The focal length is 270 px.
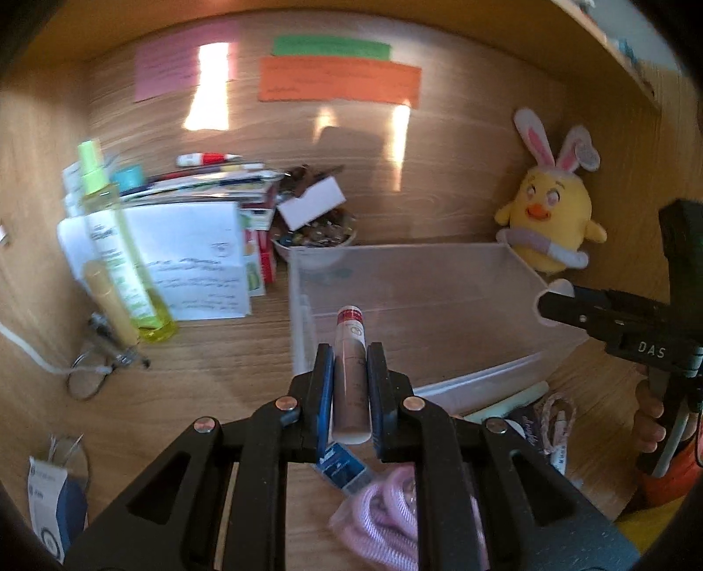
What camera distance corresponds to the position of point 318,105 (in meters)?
0.284

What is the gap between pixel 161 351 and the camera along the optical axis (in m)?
0.228

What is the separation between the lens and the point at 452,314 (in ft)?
0.982

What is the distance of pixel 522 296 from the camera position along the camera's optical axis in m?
0.268

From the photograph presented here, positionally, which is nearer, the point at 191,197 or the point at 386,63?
the point at 191,197

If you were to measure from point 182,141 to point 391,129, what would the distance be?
0.917ft

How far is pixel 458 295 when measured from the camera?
12.76 inches

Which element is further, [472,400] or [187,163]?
[187,163]

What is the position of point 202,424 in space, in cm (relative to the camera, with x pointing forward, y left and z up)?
(6.1, 4.2, -4.0)

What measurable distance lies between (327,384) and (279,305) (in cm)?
22.5

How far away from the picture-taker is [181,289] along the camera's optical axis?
0.788 ft

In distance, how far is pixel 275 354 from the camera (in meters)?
0.245

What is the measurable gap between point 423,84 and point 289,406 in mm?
393

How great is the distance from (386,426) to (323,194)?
268mm

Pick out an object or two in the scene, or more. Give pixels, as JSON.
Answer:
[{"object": "clear plastic bin", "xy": [439, 299]}]

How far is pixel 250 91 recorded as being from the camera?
0.251 metres

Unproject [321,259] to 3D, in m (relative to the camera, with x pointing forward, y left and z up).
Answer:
(0.256, 0.029, 0.024)
